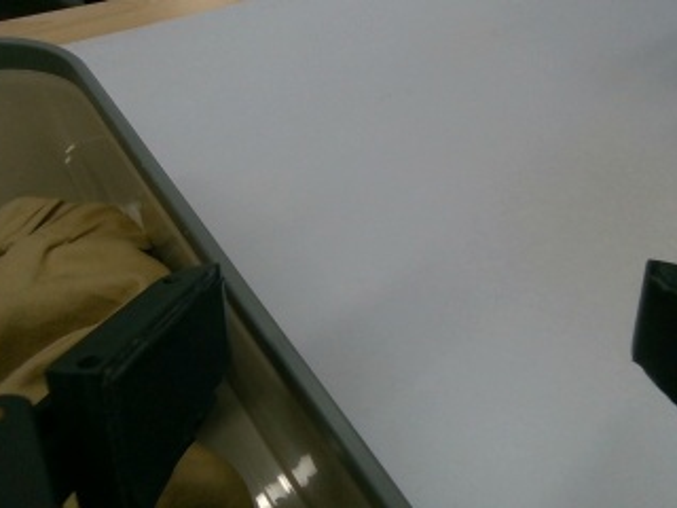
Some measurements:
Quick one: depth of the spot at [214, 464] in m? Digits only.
0.13
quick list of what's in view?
Plastic bin, tan cloth, white surface, black gripper fingers
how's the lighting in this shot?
Dim, a bit grainy
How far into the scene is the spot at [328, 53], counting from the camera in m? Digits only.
0.37
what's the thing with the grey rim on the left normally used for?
It's normally used for holding or storing items.
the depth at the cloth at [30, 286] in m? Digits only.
0.15
